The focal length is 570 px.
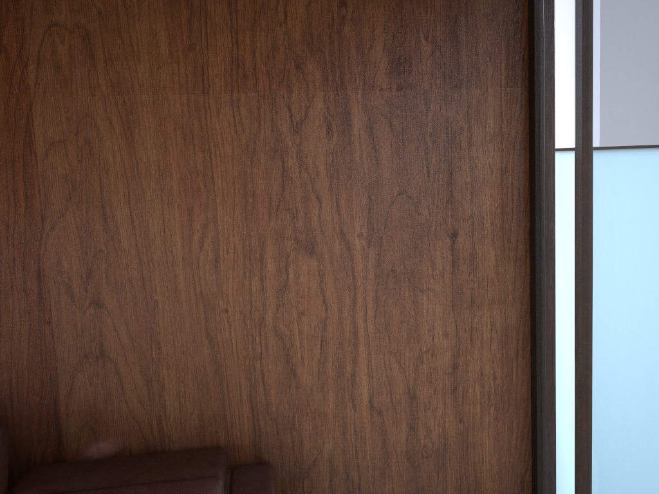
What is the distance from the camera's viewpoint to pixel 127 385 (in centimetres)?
194

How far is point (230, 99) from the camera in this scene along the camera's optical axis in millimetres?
1897

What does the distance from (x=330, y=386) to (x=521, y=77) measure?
4.24 feet

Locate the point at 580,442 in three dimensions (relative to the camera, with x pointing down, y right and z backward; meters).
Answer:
(0.62, 0.78, -1.85)

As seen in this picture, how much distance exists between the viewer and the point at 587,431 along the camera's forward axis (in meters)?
1.80

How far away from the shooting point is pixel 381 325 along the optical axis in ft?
6.70

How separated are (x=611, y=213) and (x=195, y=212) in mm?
1288

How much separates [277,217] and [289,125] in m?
0.31

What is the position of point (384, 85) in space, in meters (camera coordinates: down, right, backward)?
(-0.57, 0.16, -1.96)

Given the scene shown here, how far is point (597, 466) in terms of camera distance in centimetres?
176

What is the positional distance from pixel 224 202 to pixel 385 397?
901 mm

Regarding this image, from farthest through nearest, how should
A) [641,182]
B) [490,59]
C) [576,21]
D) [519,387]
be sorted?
[519,387]
[490,59]
[576,21]
[641,182]

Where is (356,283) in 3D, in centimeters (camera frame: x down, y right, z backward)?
(12, 6, -202)

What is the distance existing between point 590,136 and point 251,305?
1.21 meters

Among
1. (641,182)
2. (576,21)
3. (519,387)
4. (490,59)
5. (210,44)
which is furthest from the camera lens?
(519,387)

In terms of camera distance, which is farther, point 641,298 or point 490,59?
point 490,59

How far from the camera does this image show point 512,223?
207 cm

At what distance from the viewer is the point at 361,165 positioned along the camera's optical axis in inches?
77.8

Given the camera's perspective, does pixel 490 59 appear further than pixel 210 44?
Yes

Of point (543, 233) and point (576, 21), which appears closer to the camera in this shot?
point (576, 21)

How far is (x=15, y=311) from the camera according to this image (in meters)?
1.87

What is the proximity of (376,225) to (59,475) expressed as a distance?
1.31m

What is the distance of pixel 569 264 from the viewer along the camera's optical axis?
1852 millimetres
